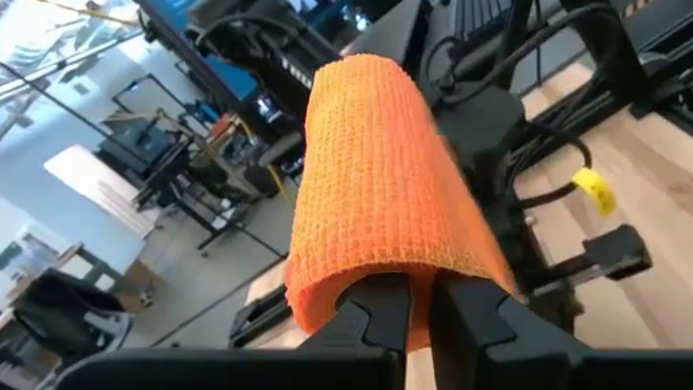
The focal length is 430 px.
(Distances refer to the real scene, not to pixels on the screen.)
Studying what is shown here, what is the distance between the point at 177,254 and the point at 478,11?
196.22 inches

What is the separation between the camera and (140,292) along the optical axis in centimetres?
468.4

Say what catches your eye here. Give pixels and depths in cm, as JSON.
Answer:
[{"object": "bandage", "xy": [383, 185], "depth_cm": 10.2}]

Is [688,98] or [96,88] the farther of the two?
[96,88]

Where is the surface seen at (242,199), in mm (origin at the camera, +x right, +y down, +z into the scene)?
(-1109, 48, 4733)

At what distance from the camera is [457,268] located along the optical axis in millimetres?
83

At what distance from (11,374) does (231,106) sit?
2.938 m

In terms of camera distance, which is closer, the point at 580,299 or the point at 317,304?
the point at 317,304

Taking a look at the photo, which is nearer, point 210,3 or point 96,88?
point 210,3

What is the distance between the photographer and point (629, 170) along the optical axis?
0.448 metres

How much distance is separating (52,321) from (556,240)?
3.291 m

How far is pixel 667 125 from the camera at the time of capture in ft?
1.486

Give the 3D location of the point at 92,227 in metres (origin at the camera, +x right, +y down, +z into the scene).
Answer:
(-2.696, 0.344, 4.779)

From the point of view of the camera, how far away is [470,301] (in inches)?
2.74

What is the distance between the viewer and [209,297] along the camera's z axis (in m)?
3.833

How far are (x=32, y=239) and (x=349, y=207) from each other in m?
5.277

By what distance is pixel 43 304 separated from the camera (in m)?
2.913

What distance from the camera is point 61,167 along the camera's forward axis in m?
4.742
